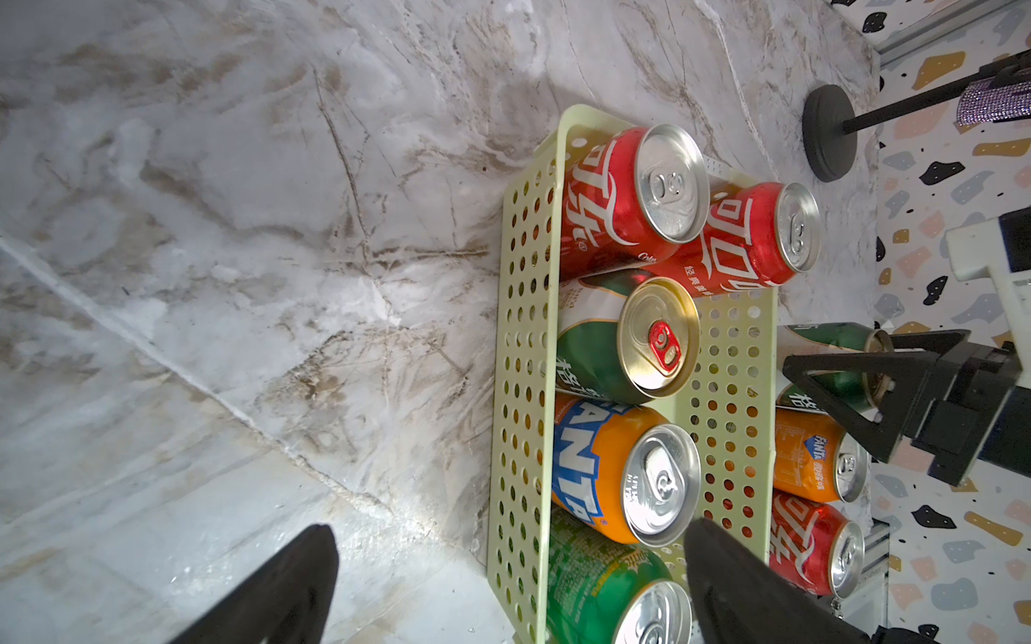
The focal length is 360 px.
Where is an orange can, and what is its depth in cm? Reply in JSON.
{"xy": [821, 466], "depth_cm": 26.6}
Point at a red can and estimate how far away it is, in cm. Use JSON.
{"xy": [818, 548], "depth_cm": 26.7}
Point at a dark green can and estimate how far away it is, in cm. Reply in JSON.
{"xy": [617, 600], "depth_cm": 16.7}
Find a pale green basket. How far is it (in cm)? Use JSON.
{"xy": [721, 408], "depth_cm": 30.3}
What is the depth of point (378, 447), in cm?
22.1
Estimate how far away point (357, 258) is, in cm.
21.5
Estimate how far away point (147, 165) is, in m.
0.171
